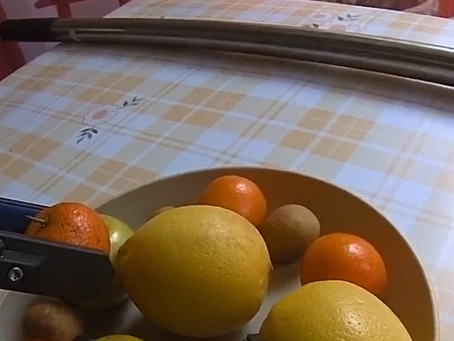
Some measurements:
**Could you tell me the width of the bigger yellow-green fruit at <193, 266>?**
Something like 6.0 cm.

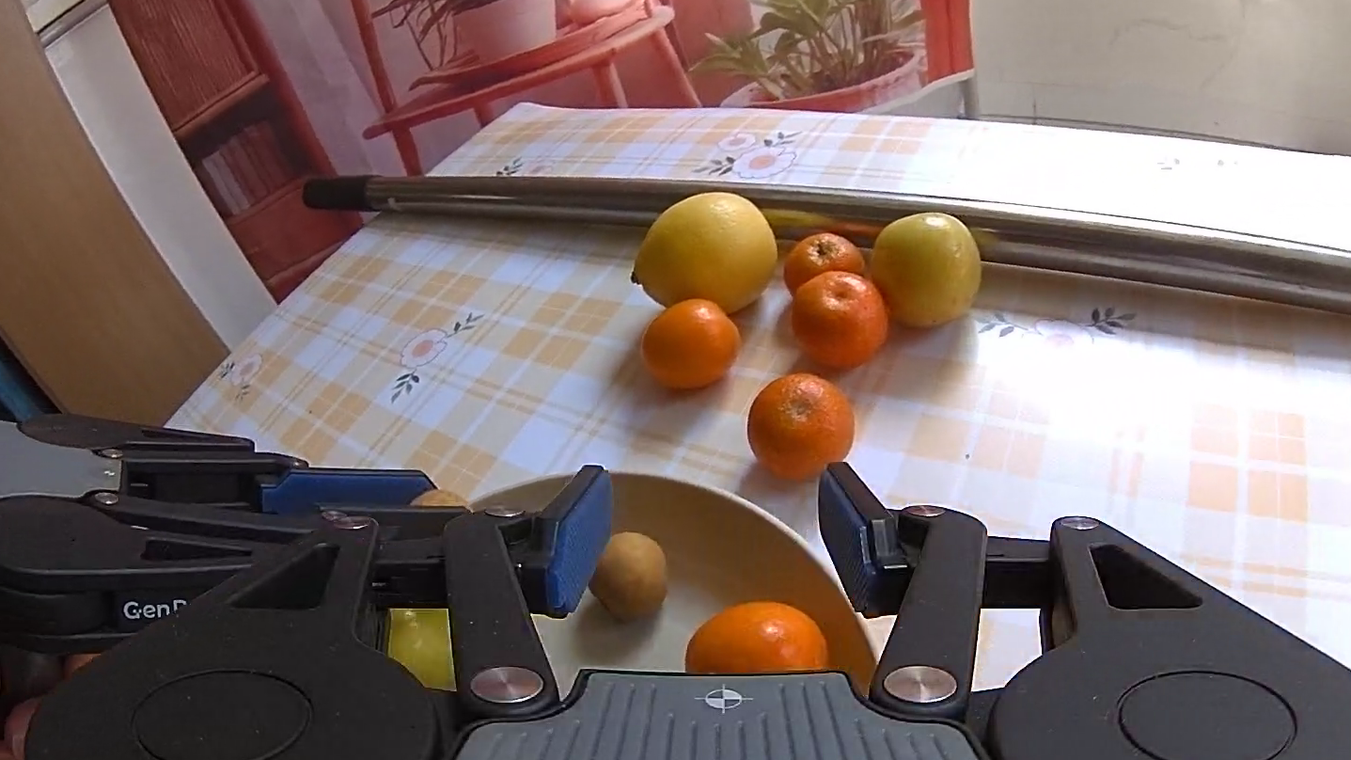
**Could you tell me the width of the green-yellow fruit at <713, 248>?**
Something like 5.9 cm.

